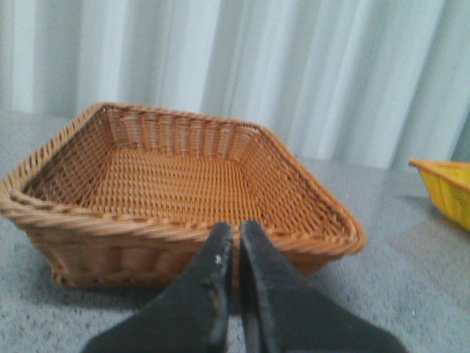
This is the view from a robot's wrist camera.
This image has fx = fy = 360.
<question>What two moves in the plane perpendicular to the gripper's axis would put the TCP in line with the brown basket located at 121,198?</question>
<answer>10.5 centimeters left, 8.2 centimeters down.</answer>
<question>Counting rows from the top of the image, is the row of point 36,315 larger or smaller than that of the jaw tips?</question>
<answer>Larger.</answer>
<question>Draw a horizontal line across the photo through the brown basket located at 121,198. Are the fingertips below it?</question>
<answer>Yes.</answer>
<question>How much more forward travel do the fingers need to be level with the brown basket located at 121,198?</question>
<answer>21.6 centimeters forward.</answer>
